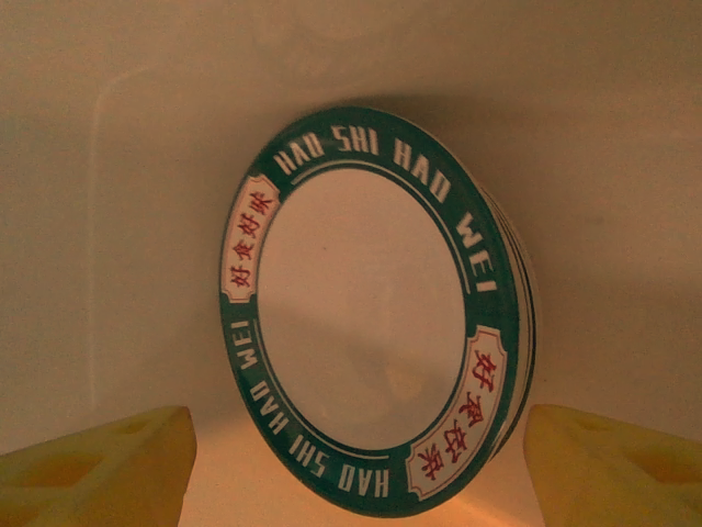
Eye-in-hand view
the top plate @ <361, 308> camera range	0.207 m
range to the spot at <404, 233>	0.185 m
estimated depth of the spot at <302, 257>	0.228 m
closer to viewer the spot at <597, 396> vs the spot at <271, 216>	The spot at <597, 396>
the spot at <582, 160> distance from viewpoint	0.172 m
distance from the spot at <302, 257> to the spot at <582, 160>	0.137 m
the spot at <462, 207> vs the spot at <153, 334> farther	The spot at <153, 334>
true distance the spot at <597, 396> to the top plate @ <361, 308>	0.110 m
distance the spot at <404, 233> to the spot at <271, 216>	0.083 m
